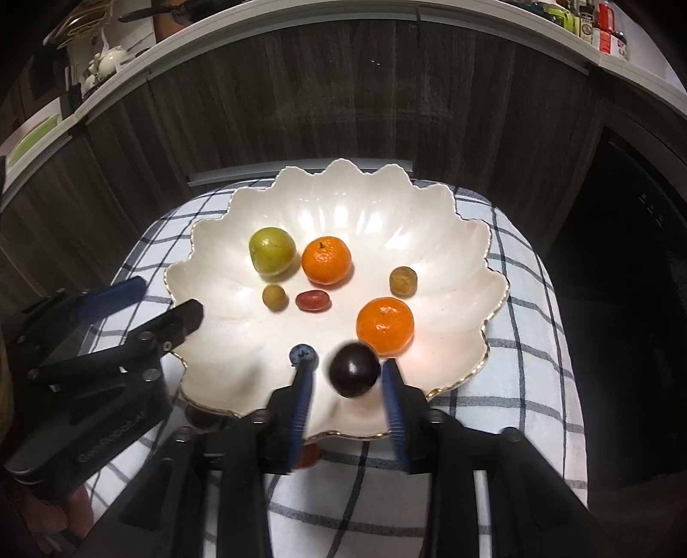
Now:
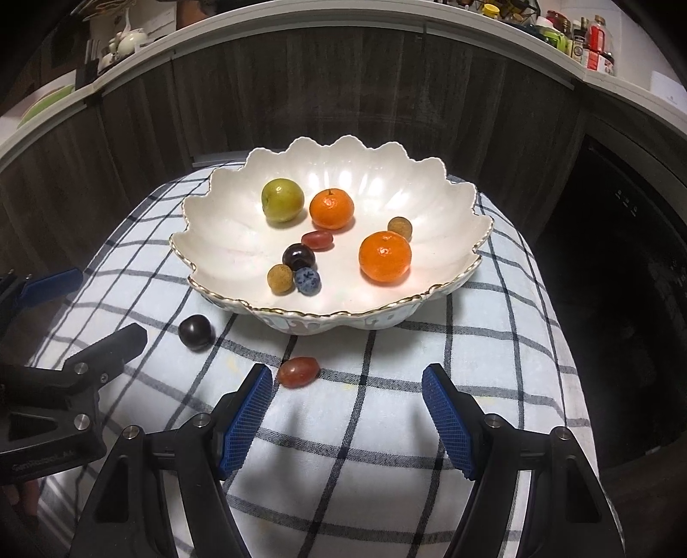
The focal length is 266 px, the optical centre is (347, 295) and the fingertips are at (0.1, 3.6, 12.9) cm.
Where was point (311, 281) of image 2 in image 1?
[306, 361]
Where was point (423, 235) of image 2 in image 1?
[429, 284]
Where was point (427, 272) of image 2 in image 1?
[433, 338]
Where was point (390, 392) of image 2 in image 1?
[388, 472]
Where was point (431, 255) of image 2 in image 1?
[439, 311]
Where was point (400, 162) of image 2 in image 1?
[401, 192]
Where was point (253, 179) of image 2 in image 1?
[241, 225]
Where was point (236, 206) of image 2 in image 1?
[225, 260]
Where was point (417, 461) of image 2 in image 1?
[410, 531]
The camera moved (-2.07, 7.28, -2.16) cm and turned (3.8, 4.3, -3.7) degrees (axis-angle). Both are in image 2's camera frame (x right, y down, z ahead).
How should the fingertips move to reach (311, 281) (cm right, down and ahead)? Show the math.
Match in image 1: (306, 361)
Lens distortion: small
With the camera's turn undone = (306, 361) rotated by (-3.8, -4.3, 3.7) degrees = (279, 378)
Shift in y = 378 - 281 = 97 px
Pixels from centre = 378 - 295 = 83 px
Depth = (focal length * move down - pixels from centre * move ahead) / shift = (266 * 7.28 - 83 * (-2.16)) / 97 = (1936.48 - (-179.28)) / 97 = 2115.76 / 97 = 21.8 cm
Right of the camera = (x - centre x) * depth / focal length = (311 - 347) * 21.8 / 266 = -3.0 cm
Down from the camera = (y - centre y) * depth / focal length = (281 - 295) * 21.8 / 266 = -1.1 cm
From the fingertips = (right, down, depth) - fingertips = (-3.0, -1.1, 21.8) - (0.1, 3.6, 12.9) = (-3.1, -4.7, 8.9) cm
Between the fingers? no
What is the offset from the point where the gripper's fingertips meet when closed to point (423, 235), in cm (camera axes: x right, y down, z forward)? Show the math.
Match in image 1: (429, 284)
Lens distortion: small
With the camera's turn undone = (429, 284) rotated by (-3.8, -4.3, 3.7) degrees = (408, 306)
Shift in y = 306 - 235 = 71 px
Pixels from centre = 306 - 295 = 11 px
Depth = (focal length * move down - pixels from centre * move ahead) / shift = (266 * 7.28 - 11 * (-2.16)) / 71 = (1936.48 - (-23.76)) / 71 = 1960.24 / 71 = 27.6 cm
Right of the camera ≈ 8.2 cm
Down from the camera ≈ -6.6 cm
From the fingertips = (right, down, depth) - fingertips = (8.2, -6.6, 27.6) - (0.1, 3.6, 12.9) = (8.1, -10.2, 14.7) cm
Between the fingers? no
